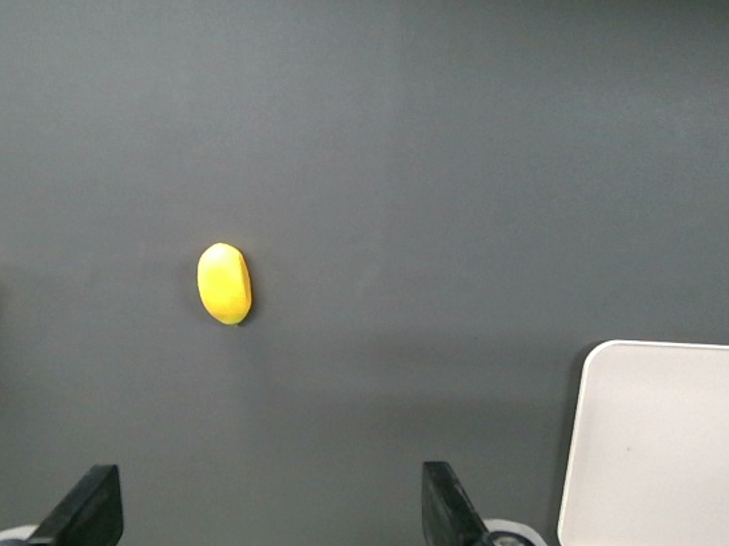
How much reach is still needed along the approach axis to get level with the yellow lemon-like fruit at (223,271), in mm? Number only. 374
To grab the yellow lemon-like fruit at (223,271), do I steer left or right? left
